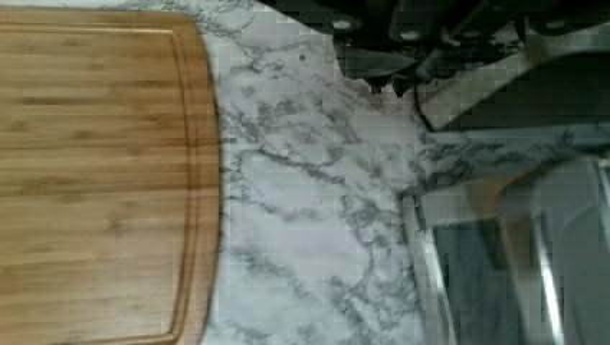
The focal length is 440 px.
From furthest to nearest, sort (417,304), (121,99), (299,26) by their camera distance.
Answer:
1. (299,26)
2. (417,304)
3. (121,99)

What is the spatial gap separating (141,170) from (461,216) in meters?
0.255

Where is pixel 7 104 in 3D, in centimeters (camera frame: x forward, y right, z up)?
(35.4, -24.3, 5.1)

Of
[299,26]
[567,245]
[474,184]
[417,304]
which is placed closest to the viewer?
[567,245]

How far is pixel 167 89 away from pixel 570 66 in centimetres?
31.5

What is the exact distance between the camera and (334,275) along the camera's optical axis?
402mm

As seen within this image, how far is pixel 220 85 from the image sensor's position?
0.414 meters

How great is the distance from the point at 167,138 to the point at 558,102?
34.8cm

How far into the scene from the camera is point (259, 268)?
1.274 feet

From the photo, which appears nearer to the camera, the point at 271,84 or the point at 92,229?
the point at 92,229

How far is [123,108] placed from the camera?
37.3 cm

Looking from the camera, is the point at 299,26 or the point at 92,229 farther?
the point at 299,26

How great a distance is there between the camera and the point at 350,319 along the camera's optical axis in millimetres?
397

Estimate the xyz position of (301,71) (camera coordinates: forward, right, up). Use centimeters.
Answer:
(43.5, -1.0, 9.5)

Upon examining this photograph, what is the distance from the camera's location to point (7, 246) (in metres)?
0.335

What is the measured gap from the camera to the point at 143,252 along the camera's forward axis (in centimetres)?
35.5

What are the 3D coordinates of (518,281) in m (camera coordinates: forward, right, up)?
(0.210, 0.098, -0.054)

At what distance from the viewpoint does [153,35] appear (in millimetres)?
390

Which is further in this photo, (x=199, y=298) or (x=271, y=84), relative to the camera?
(x=271, y=84)

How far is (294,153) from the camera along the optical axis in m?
0.417

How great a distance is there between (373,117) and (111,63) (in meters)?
0.243

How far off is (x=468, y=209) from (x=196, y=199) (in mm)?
216

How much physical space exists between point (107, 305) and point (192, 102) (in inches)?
6.97
